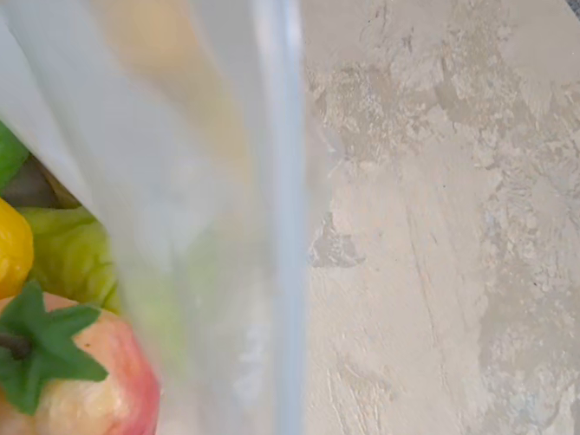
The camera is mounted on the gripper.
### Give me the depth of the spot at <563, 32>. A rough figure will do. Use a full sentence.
The range from the camera to the spot at <563, 32> is 47 centimeters.

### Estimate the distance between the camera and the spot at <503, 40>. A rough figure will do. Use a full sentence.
Judging by eye, the spot at <503, 40> is 43 centimeters from the camera.

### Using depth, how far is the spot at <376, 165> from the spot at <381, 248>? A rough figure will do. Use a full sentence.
A straight line from the spot at <376, 165> to the spot at <381, 248> would be 5 centimeters long.

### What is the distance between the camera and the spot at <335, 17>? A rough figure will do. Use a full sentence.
Along the camera's viewing axis, the spot at <335, 17> is 37 centimeters out.

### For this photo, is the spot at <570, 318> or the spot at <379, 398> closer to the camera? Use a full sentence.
Comparing the spot at <570, 318> and the spot at <379, 398>, the smaller distance from the camera belongs to the spot at <379, 398>.

